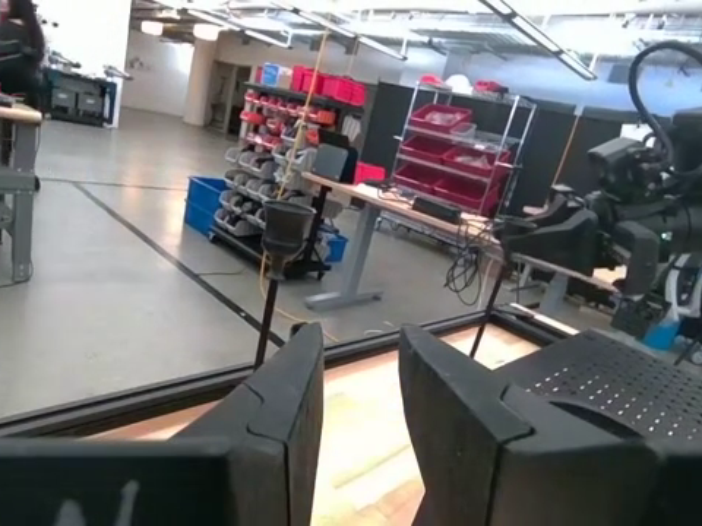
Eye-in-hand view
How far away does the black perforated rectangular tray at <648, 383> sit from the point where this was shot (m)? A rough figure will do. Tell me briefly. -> 0.3 m, roughly.
